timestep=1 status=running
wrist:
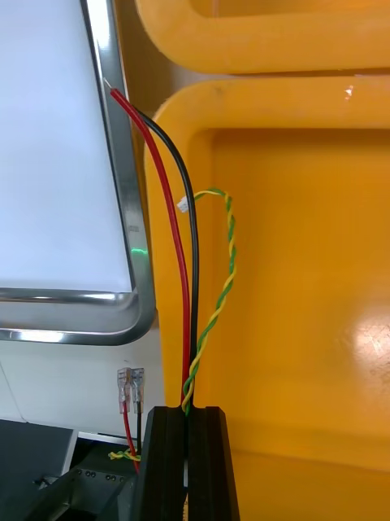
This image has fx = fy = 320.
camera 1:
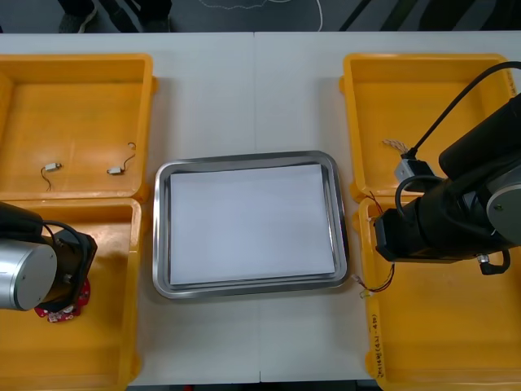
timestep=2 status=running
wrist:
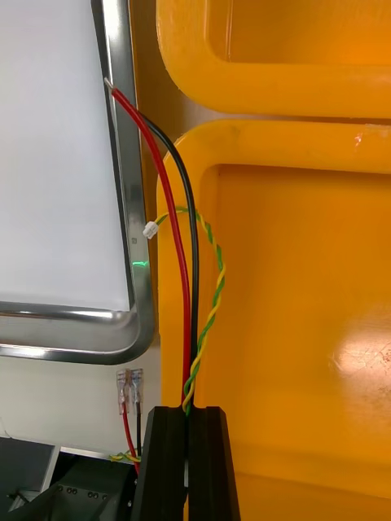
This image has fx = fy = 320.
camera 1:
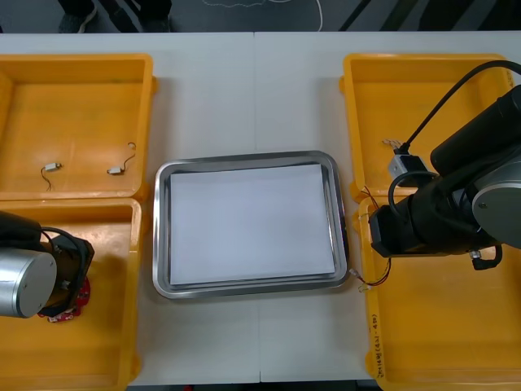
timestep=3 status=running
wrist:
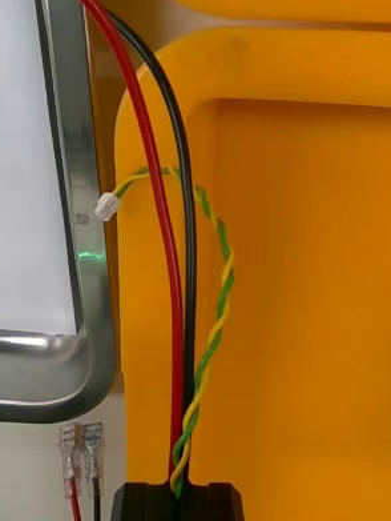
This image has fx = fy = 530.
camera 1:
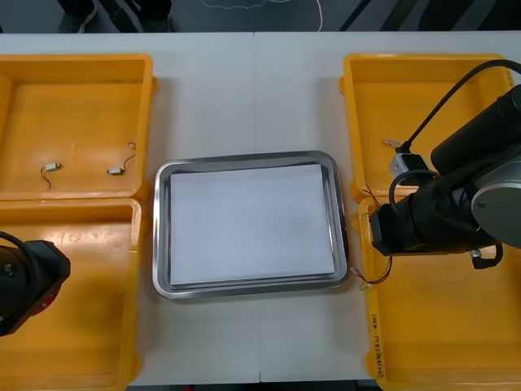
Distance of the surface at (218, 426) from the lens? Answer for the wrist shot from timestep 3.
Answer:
Roughly 24.1 centimetres.
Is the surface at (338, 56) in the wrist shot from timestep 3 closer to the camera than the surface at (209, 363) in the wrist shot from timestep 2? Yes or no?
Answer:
Yes.
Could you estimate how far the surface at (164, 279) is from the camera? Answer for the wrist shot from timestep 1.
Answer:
Roughly 14.2 centimetres.
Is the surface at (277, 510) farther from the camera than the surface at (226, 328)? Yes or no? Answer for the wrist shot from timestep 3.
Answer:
Yes.
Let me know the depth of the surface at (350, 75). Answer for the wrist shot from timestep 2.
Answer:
Roughly 9.7 centimetres.
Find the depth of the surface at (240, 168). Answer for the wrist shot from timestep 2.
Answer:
Roughly 17.7 centimetres.
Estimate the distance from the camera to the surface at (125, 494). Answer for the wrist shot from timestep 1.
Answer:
Roughly 47.1 centimetres.
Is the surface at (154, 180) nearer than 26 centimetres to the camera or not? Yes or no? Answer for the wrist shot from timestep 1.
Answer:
Yes.
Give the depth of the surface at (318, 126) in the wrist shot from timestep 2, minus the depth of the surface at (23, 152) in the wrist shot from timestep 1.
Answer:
-8.8 centimetres.
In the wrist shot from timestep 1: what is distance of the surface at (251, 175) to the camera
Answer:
Roughly 18.0 centimetres.
